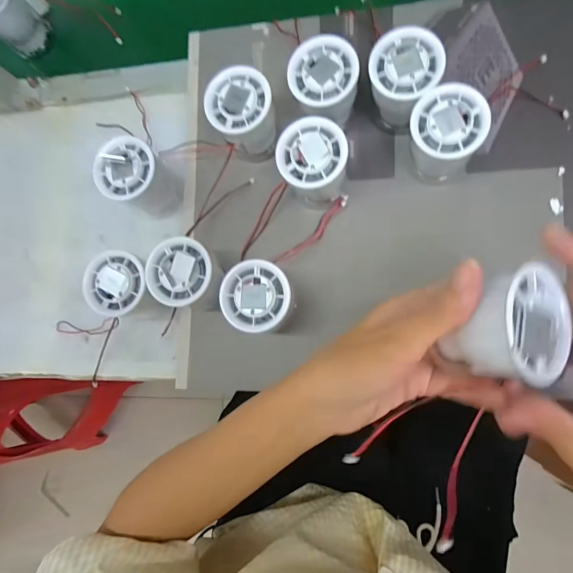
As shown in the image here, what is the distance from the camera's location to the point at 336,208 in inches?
12.62

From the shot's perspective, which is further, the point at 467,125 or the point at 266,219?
the point at 266,219

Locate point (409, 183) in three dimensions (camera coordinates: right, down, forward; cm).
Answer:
(11.4, -9.3, 30.6)

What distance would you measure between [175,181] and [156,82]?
0.12 m

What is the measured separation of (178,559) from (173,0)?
0.98 m

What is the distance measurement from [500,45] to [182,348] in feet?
1.34

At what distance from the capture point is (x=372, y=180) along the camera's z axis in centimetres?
32.1

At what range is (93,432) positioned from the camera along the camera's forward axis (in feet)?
3.77

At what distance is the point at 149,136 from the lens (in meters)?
0.38

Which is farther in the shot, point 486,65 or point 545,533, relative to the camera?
point 545,533

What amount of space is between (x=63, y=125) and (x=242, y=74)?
0.22m

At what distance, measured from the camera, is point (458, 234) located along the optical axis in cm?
27.3

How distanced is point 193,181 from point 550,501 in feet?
2.08

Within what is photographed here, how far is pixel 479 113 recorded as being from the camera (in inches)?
10.05

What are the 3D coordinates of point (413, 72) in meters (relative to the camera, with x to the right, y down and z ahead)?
(0.101, -0.166, 0.270)

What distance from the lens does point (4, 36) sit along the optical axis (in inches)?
17.32

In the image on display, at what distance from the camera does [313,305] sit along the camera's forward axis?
0.31 m

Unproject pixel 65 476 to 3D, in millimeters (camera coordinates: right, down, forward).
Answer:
(-790, 696, 1278)

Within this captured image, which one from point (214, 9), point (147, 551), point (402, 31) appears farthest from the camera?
point (214, 9)

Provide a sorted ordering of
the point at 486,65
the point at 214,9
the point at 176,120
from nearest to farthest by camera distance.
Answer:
the point at 486,65
the point at 176,120
the point at 214,9

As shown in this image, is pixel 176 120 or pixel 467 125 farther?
pixel 176 120

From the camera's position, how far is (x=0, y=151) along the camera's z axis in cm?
43.5

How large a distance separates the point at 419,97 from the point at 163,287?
0.26 meters
